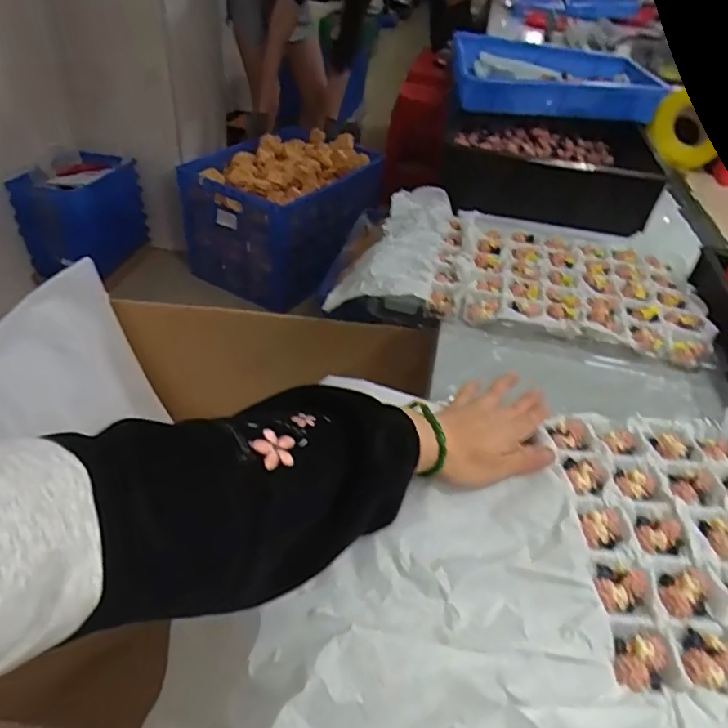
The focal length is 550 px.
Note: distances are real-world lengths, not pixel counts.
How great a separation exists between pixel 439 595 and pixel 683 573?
0.586 feet

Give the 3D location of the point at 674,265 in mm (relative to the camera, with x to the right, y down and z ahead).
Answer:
(441, -139, 781)

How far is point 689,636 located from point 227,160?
197.8 cm

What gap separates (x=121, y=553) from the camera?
0.294 meters

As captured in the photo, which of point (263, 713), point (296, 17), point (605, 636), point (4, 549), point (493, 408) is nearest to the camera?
point (4, 549)

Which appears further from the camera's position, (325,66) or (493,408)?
(325,66)

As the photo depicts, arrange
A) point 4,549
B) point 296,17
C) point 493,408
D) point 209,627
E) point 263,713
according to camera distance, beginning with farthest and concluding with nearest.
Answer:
point 296,17, point 493,408, point 209,627, point 263,713, point 4,549

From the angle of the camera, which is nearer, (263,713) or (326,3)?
(263,713)

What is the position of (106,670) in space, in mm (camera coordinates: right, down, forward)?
(-216, 257, 464)

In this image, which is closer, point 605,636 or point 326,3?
point 605,636

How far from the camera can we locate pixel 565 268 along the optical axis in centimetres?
72.5

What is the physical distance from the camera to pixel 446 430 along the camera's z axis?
40.7cm

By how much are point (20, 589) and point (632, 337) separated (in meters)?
0.609

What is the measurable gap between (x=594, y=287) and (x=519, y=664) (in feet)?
1.656

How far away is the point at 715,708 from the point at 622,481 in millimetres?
167

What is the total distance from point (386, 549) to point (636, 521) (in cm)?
20.0

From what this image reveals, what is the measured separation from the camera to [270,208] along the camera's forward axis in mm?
1876

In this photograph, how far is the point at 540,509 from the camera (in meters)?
0.411

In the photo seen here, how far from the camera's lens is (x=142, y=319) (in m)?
0.694

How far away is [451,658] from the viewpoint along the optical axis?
1.034 ft

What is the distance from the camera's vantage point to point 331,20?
7.374ft

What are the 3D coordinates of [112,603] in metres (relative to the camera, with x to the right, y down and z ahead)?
(-0.135, 0.128, 0.295)

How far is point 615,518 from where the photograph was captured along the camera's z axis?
42.2cm
